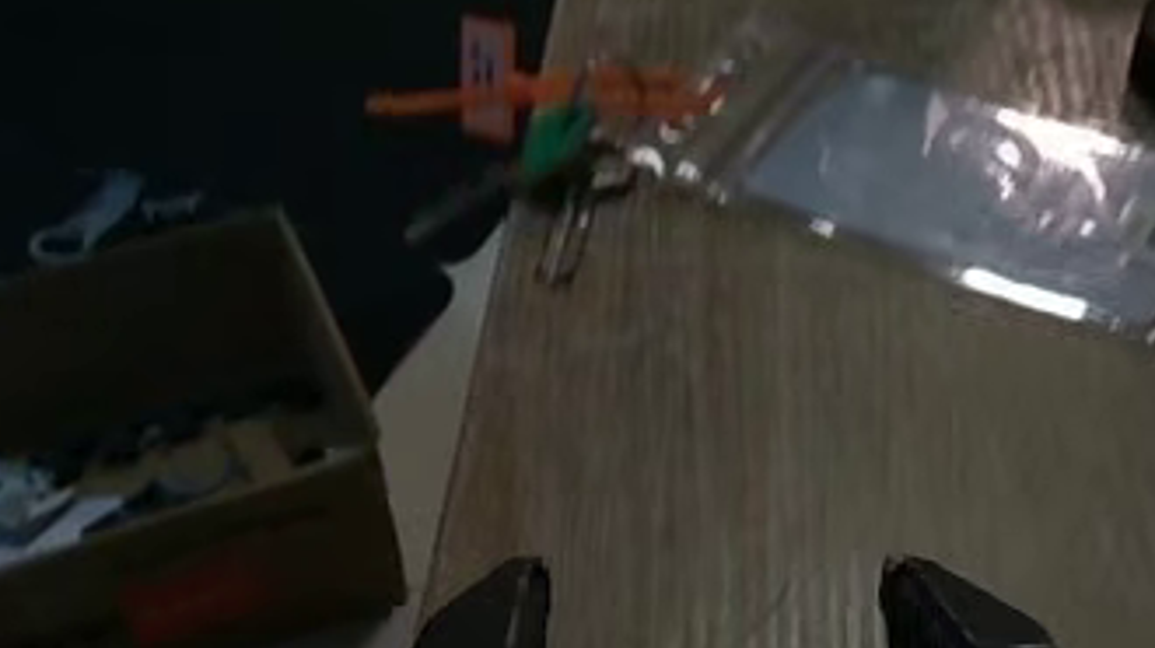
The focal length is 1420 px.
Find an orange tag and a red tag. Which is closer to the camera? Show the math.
Orange tag: pixel (488, 36), depth ≈ 30.2 cm
Red tag: pixel (190, 604), depth ≈ 95.5 cm
Depths: 30.2 < 95.5
Answer: orange tag
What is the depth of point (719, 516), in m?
0.22
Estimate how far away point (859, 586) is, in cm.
21.2
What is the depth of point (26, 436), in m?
1.09
